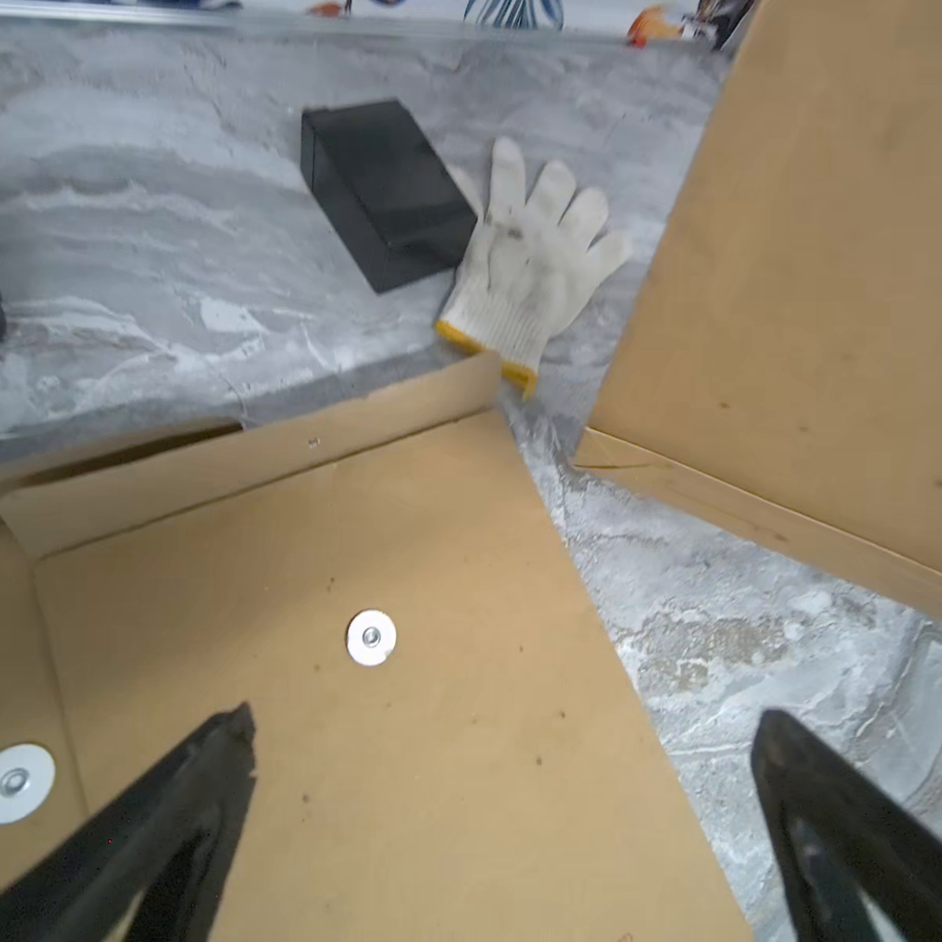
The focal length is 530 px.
Teleop here, how wide is the small black box so I can set the jaws?
Answer: To fit around the small black box, the fingers should spread 8.1 centimeters.
Along the viewing direction, how far away is the white glove?
Answer: The z-distance from the camera to the white glove is 40.2 centimeters.
